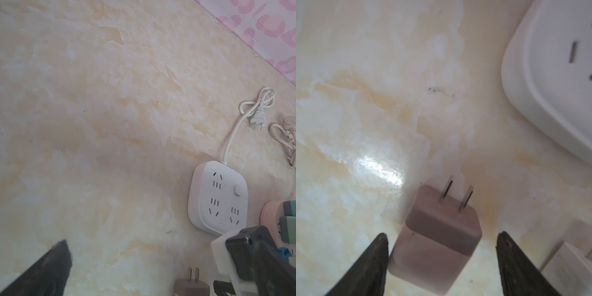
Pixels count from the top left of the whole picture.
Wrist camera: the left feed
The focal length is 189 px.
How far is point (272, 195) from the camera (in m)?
0.391
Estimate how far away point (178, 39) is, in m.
0.382
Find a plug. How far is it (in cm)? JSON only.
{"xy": [190, 295], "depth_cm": 22.8}
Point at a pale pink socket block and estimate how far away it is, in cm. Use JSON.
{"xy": [271, 213], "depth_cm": 34.4}
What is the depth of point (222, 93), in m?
0.400
